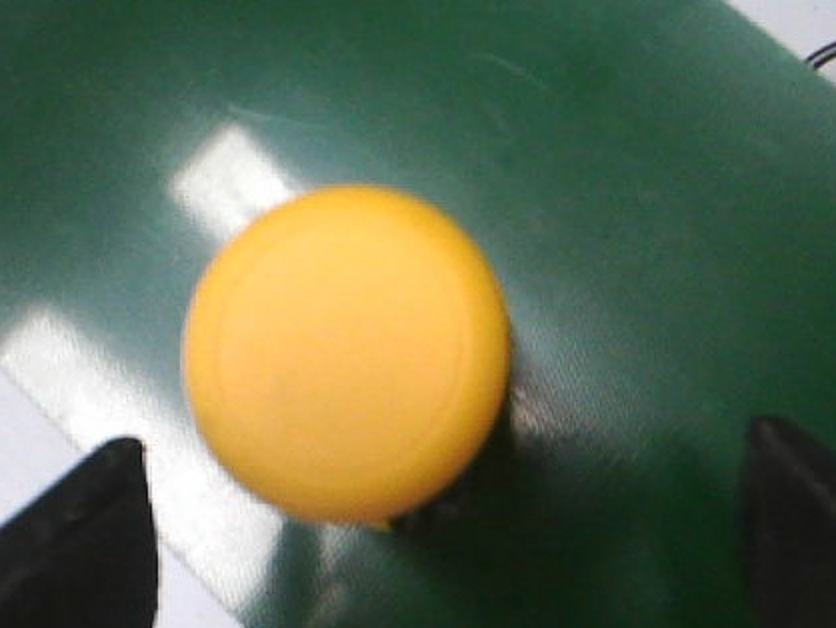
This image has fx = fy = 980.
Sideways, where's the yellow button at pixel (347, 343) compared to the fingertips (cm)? Left 1.4cm
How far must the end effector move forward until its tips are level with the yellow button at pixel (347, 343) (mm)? Around 6mm
